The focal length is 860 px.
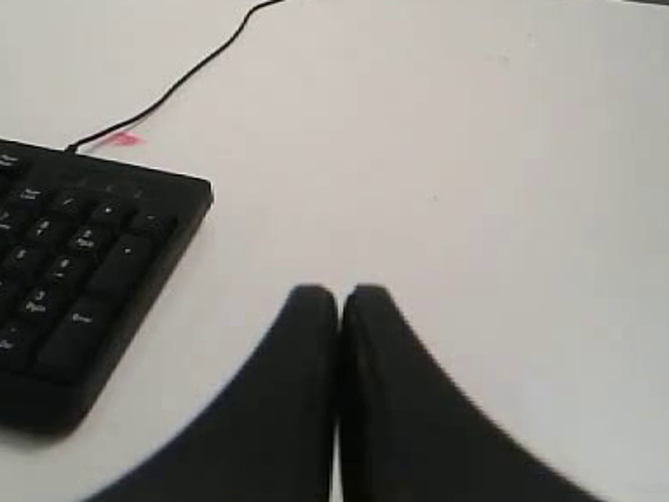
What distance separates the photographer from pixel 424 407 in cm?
8.4

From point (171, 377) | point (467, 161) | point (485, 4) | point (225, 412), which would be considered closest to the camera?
point (225, 412)

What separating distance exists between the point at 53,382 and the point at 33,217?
0.273ft

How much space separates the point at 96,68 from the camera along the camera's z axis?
0.503m

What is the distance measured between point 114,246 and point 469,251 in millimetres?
158

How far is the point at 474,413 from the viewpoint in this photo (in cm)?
8.5

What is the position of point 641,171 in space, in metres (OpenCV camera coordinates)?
(0.163, -0.042, 0.456)

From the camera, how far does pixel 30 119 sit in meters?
0.456

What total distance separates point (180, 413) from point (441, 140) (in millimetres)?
222

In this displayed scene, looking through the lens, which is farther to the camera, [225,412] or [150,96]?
[150,96]

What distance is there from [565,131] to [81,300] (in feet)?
0.940

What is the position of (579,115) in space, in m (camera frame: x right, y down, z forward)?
(0.142, -0.078, 0.496)

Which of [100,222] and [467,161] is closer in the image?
[100,222]

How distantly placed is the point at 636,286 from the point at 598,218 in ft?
0.156

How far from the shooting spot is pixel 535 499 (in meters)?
0.067

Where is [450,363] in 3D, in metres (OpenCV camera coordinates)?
(0.045, 0.043, 0.343)

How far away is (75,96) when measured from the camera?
0.477 meters

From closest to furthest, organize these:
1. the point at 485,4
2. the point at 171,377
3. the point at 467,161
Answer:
the point at 171,377 < the point at 467,161 < the point at 485,4

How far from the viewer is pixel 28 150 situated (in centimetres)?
38.9

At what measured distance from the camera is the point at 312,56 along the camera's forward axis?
0.528m

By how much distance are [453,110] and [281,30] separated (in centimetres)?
13.8

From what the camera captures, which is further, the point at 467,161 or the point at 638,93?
the point at 638,93

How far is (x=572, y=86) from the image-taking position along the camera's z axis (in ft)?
1.714
